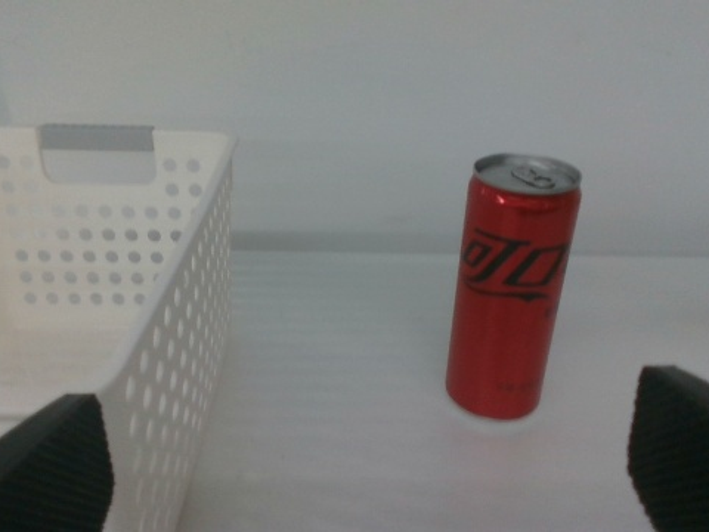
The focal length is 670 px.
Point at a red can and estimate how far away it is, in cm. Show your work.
Pixel: (511, 288)
Endpoints: (487, 417), (530, 155)
Size in the image = sqrt((530 - 487)**2 + (417 - 155)**2) = 266 px
Real size ~ 14.9 cm
Depth = focal length * real size / size in the image = 670 * 14.9 / 266 = 37.5 cm
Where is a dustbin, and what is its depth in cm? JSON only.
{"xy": [61, 296], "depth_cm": 45.5}
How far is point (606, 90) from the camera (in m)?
0.555
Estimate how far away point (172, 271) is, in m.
0.255
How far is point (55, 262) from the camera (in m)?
0.449
